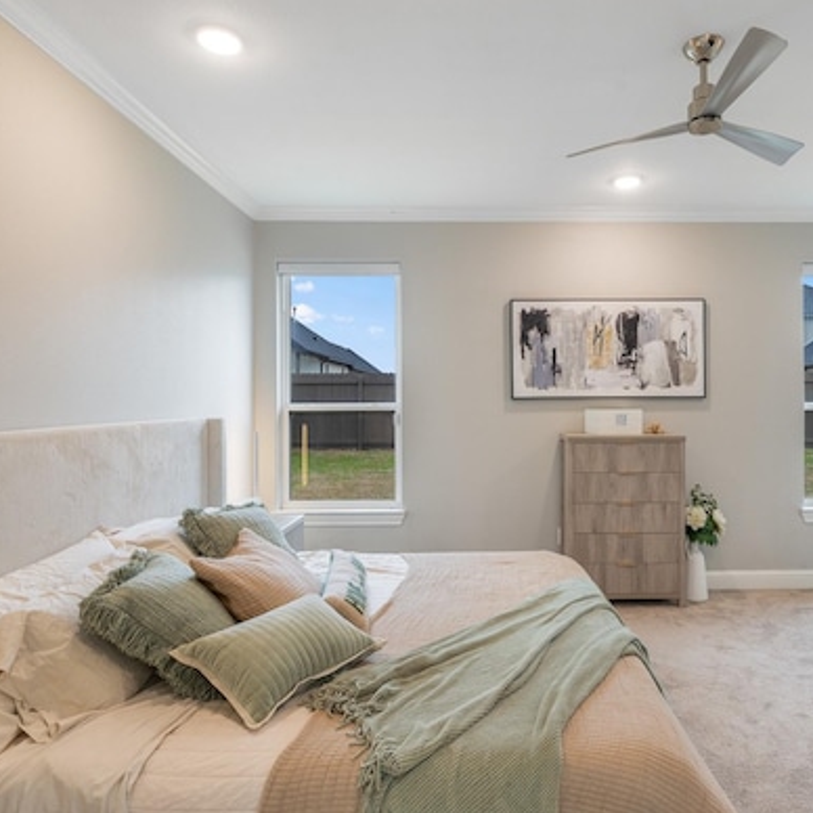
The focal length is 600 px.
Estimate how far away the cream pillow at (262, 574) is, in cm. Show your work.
Edges: (189, 561), (319, 591)
True span ≈ 40.8 cm
Span in the image = √((319 − 189)² + (591 − 561)²) = 133 px
Distance = focal length × true span / span in the image = 600 × 40.8 / 133 = 184.1 cm
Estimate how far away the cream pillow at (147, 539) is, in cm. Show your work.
Edges: (110, 538), (194, 555)
True span ≈ 30.8 cm
Span in the image = √((194 − 110)² + (555 − 538)²) = 86 px
Distance = focal length × true span / span in the image = 600 × 30.8 / 86 = 214.9 cm
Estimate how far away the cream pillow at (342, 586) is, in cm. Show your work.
Edges: (349, 552), (352, 623)
True span ≈ 26.6 cm
Span in the image = √((352 − 349)² + (623 − 552)²) = 71 px
Distance = focal length × true span / span in the image = 600 × 26.6 / 71 = 224.8 cm
